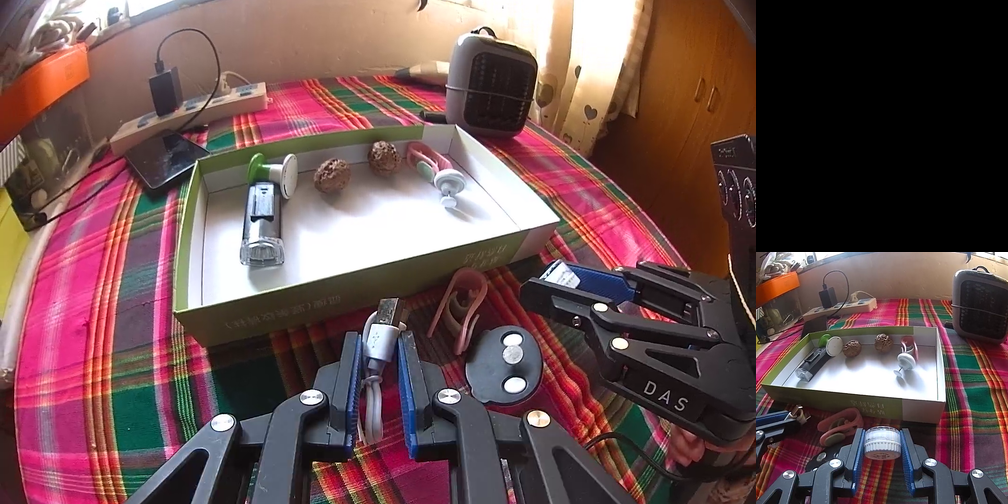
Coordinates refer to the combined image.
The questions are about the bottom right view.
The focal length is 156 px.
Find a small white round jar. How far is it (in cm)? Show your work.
Location: (881, 443)
Opposite edges: (864, 443), (900, 443)
Size in pixels = 900 - 864 = 36 px
Physical size ~ 2.5 cm
Distance from the camera = focal length * physical size / size in pixels = 156 * 2.5 / 36 = 10.8 cm
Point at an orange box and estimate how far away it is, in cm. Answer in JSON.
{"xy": [770, 288], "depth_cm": 34.8}
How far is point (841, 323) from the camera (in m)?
0.37
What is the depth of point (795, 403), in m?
0.19
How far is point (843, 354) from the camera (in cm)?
25.6
